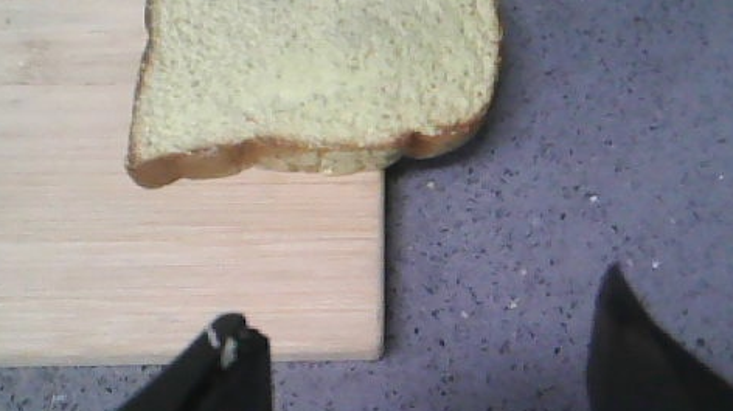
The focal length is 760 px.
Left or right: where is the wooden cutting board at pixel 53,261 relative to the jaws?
Left
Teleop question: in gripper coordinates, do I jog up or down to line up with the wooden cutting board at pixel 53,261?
Down
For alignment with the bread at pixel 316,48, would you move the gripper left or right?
Left
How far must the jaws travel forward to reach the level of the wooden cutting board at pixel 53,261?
0.147 m
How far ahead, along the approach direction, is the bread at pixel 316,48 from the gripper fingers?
0.200 m
